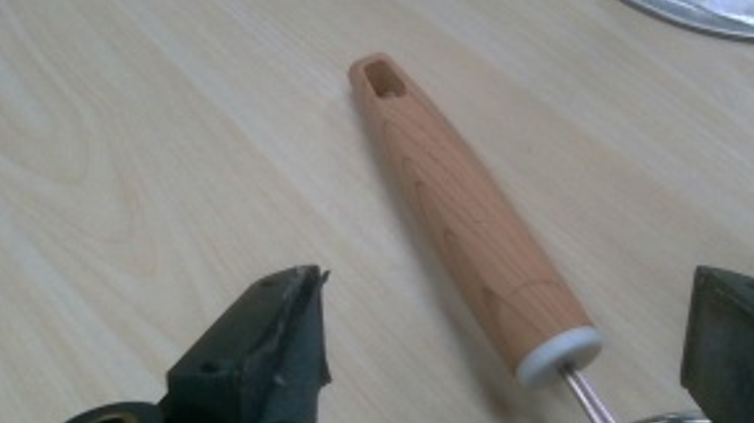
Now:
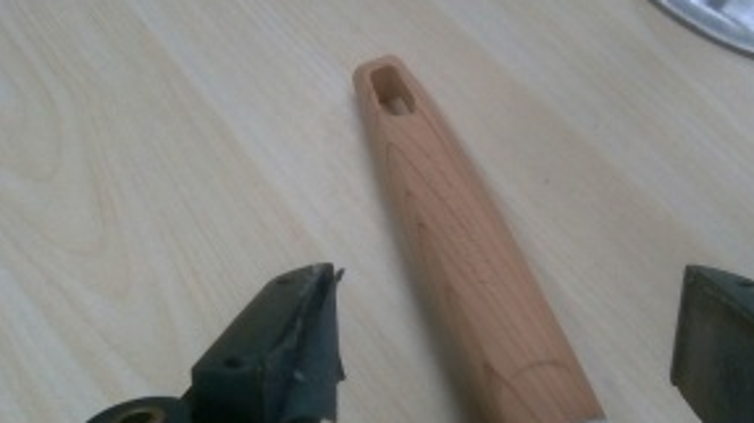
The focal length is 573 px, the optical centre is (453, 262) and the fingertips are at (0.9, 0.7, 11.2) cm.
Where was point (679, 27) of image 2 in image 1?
[640, 14]
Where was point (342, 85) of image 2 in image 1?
[339, 84]
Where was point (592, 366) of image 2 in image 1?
[581, 295]
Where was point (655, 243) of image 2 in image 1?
[633, 196]
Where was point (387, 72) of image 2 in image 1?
[378, 65]
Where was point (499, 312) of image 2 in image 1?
[493, 245]
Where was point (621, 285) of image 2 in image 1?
[604, 233]
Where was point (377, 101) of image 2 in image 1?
[371, 89]
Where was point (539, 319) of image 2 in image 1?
[529, 248]
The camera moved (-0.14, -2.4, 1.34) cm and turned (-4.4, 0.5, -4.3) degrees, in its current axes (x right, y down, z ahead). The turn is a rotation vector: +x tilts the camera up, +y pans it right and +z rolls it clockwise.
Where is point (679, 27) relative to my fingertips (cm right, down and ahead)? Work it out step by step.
Same point in image 1: (640, 14)
Lens distortion: small
Without the rotation = (640, 14) rotated by (4.4, -0.5, 4.3) degrees = (662, -24)
Disparity in y = -24 − 27 = -51 px
Pixels from centre = -24 − 262 = -286 px
Depth = (focal length × move down − pixels from centre × move ahead) / disparity = (573 × (-2.4) − (-286) × 1.34) / (-51) = (-1375.2 − (-383.24)) / (-51) = -991.96 / (-51) = 19.5 cm
Right of the camera = (x − centre x) × depth / focal length = (679 − 453) × 19.5 / 573 = 7.7 cm
Down from the camera = (y − centre y) × depth / focal length = (27 − 262) × 19.5 / 573 = -8.0 cm
Offset = (right, down, depth) − fingertips = (7.7, -8.0, 19.5) − (0.9, 0.7, 11.2) = (6.8, -8.7, 8.3) cm
Between the fingers? no
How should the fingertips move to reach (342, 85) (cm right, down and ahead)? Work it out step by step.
Same point in image 1: (339, 84)
Lens distortion: small
Without the rotation = (339, 84) rotated by (4.4, -0.5, 4.3) degrees = (346, 26)
Disparity in y = 26 − 85 = -59 px
Pixels from centre = 26 − 262 = -236 px
Depth = (focal length × move down − pixels from centre × move ahead) / disparity = (573 × (-2.4) − (-236) × 1.34) / (-59) = (-1375.2 − (-316.24)) / (-59) = -1058.96 / (-59) = 17.9 cm
Right of the camera = (x − centre x) × depth / focal length = (342 − 453) × 17.9 / 573 = -3.5 cm
Down from the camera = (y − centre y) × depth / focal length = (85 − 262) × 17.9 / 573 = -5.5 cm
Offset = (right, down, depth) − fingertips = (-3.5, -5.5, 17.9) − (0.9, 0.7, 11.2) = (-4.4, -6.2, 6.7) cm
Between the fingers? no
